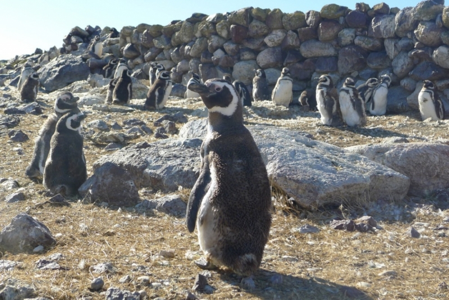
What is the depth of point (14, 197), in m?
5.590
